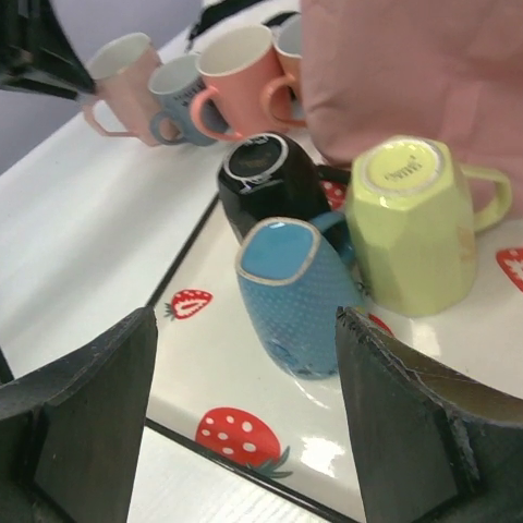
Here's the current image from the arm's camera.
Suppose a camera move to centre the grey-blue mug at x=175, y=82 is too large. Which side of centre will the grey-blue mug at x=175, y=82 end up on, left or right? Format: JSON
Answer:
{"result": "right"}
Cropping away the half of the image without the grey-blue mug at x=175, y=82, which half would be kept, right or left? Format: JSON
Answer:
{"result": "left"}
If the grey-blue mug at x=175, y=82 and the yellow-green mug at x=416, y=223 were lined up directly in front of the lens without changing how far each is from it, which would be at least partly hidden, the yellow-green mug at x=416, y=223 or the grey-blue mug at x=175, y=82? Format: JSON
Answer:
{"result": "the grey-blue mug"}
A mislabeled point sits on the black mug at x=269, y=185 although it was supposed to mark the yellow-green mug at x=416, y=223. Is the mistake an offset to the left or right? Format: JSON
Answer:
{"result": "left"}
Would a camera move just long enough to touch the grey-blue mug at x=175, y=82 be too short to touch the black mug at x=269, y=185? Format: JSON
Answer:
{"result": "no"}
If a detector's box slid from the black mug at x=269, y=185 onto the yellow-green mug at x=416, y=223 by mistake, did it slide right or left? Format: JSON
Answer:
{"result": "right"}
